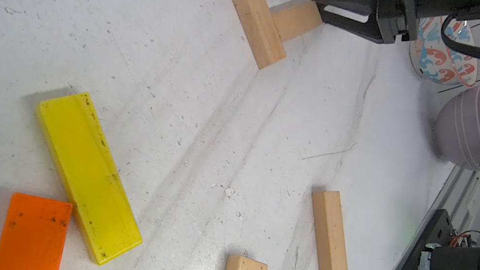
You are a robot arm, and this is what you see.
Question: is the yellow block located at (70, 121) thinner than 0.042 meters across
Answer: yes

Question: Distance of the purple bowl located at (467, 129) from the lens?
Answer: 444 millimeters

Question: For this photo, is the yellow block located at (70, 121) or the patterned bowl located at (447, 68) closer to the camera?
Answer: the yellow block

